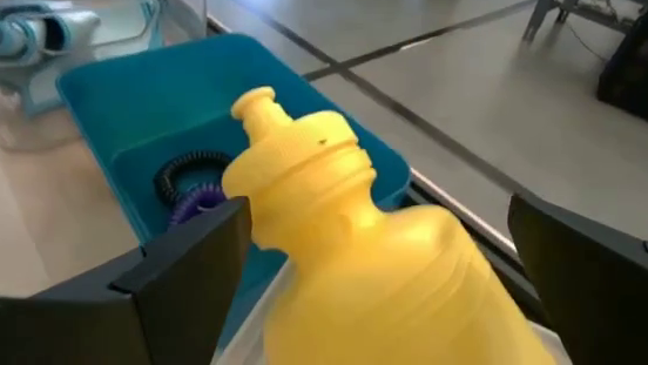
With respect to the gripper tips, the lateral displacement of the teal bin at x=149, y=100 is 6.3 inches to the left.
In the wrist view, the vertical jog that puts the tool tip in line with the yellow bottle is 0.4 inches down.
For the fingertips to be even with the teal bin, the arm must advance 6.9 inches.
